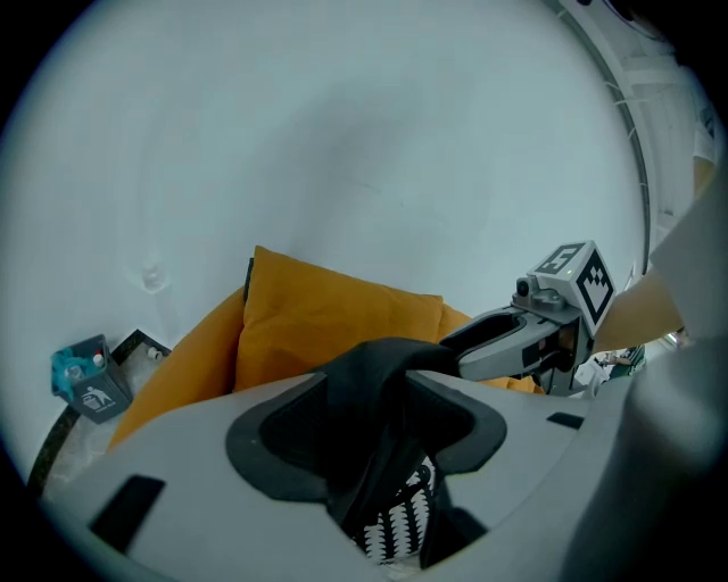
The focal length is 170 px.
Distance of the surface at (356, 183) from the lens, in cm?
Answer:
41.6
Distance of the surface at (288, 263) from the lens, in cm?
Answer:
37.2
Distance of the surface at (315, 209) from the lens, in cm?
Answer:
43.5
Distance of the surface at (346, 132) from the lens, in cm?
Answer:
35.1
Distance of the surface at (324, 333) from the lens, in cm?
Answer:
35.1
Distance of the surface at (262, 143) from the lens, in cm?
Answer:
33.3
